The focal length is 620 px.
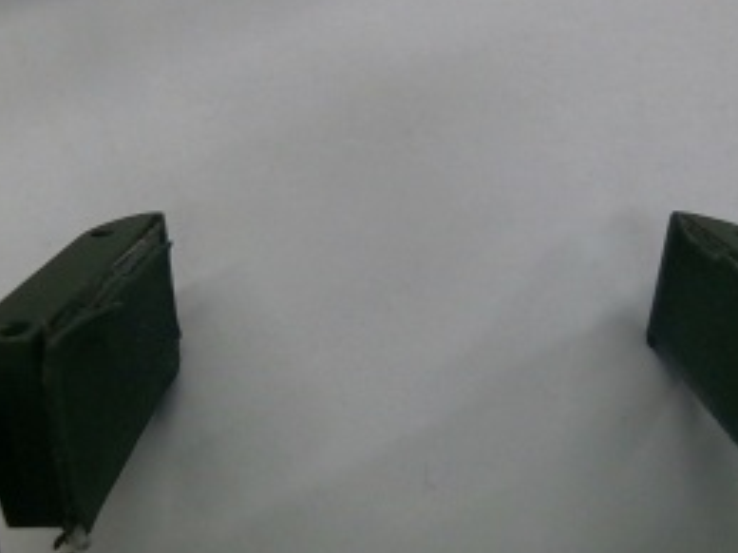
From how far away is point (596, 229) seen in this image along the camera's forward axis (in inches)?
4.59

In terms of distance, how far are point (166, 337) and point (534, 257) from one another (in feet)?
0.216

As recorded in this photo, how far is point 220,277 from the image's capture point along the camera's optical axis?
11.4cm

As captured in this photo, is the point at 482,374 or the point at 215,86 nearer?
the point at 482,374

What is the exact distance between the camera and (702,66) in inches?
5.17

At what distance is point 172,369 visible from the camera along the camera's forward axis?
0.343ft

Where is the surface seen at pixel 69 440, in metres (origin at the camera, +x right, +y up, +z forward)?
(-0.033, -0.018, 0.068)

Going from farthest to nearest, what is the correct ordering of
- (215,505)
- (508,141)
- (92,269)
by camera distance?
(508,141)
(215,505)
(92,269)

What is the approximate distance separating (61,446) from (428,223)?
2.87 inches

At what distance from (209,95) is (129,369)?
2.74 inches

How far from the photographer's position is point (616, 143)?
124 millimetres

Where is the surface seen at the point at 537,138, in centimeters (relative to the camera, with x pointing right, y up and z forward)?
(3.4, 2.8, 12.5)

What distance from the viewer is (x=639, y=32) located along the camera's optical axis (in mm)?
135

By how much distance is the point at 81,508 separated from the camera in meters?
0.070

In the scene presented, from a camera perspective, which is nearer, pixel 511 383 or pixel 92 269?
pixel 92 269

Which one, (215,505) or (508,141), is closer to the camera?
(215,505)

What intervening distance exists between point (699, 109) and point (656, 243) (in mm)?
34

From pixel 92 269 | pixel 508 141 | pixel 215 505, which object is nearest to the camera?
pixel 92 269

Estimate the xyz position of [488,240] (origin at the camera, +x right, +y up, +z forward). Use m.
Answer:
(0.022, 0.007, 0.116)

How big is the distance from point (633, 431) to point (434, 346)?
3.6 cm

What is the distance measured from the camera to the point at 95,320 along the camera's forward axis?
73 mm

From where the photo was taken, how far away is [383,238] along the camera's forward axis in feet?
0.382
